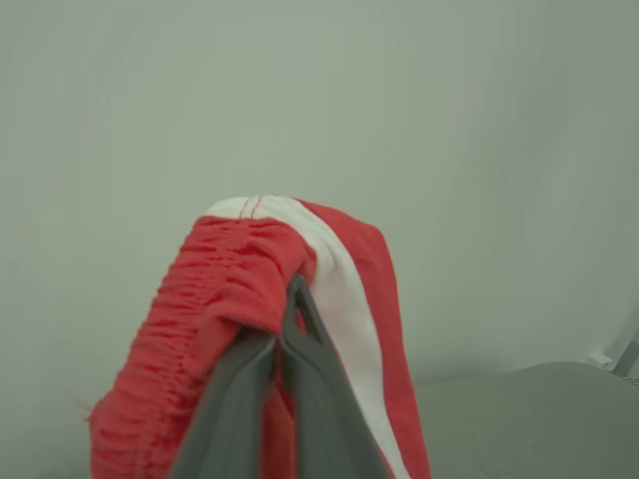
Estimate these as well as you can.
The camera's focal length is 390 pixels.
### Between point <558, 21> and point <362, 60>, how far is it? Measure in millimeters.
287 mm

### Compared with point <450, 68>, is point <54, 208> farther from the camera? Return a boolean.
false

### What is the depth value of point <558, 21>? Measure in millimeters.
547 mm

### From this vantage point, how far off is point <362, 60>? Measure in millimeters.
457 mm

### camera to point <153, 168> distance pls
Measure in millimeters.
423 mm

